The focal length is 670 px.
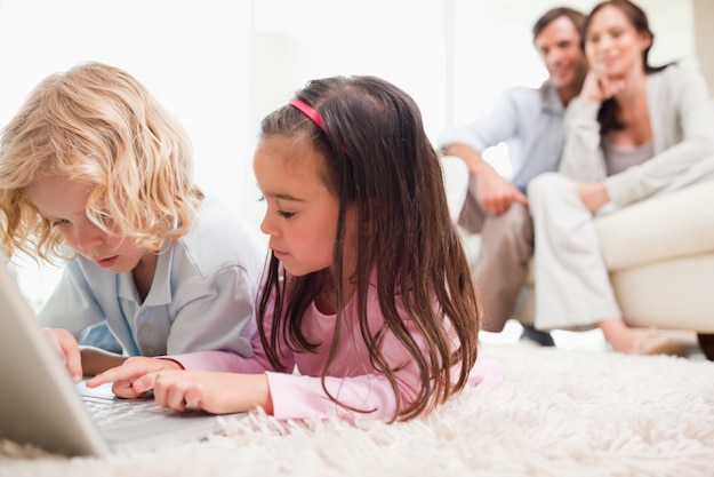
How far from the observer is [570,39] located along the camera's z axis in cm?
227

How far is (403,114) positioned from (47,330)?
50 centimetres

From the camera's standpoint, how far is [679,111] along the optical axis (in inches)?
76.9

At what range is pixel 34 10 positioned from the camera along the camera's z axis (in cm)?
207

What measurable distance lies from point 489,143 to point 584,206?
1.56ft

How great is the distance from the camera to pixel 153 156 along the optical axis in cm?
86

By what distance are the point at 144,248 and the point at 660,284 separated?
1188 mm

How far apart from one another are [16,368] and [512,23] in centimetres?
297

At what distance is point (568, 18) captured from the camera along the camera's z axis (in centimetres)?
227

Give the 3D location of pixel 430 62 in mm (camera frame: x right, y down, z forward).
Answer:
(329, -791, 3015)

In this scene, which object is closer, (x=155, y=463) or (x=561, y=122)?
(x=155, y=463)

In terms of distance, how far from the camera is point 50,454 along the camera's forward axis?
1.70 feet

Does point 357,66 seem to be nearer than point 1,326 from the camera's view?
No

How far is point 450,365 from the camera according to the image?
71 centimetres

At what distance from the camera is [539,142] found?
220cm

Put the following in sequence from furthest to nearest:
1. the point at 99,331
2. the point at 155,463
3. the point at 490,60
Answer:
the point at 490,60
the point at 99,331
the point at 155,463

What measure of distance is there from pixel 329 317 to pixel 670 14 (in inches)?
100

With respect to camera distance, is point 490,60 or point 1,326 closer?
point 1,326

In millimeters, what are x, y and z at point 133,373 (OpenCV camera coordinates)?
(-239, 144, 716)

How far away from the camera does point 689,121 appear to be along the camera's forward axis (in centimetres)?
185

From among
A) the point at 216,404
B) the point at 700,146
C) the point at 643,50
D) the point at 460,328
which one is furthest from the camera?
the point at 643,50

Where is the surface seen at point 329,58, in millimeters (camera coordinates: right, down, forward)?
(-111, -723, 2703)

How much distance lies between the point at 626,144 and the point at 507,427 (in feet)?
5.47
